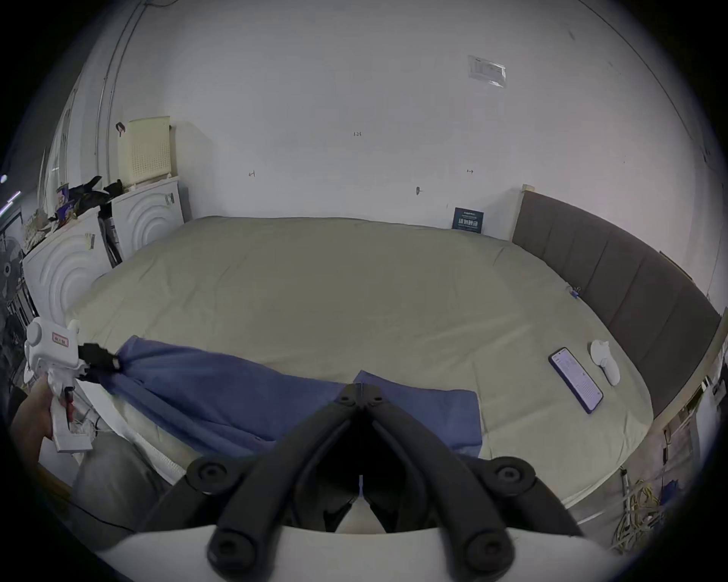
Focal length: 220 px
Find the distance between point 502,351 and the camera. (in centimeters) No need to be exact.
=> Roughly 36 centimeters.
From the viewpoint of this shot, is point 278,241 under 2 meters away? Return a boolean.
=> True
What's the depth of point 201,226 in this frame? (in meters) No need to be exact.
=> Roughly 0.96 meters.
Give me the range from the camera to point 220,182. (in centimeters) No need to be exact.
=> Roughly 110 centimeters.
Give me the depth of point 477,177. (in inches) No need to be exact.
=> Roughly 37 inches.
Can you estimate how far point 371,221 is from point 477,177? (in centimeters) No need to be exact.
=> Roughly 64 centimeters.
